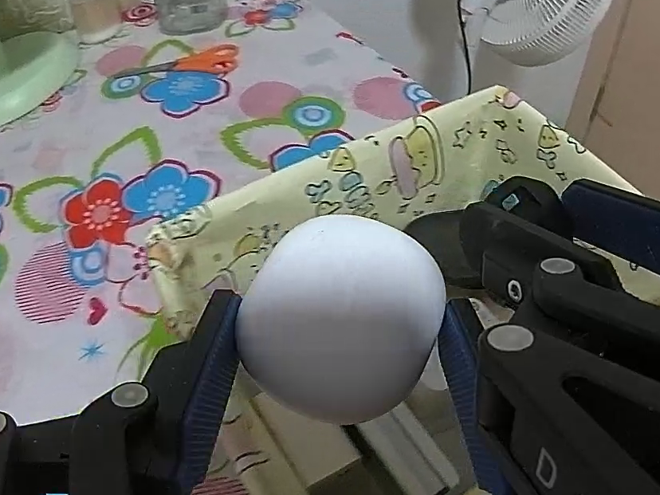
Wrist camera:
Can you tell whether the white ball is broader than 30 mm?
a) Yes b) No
a) Yes
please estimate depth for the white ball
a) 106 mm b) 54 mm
a) 106 mm
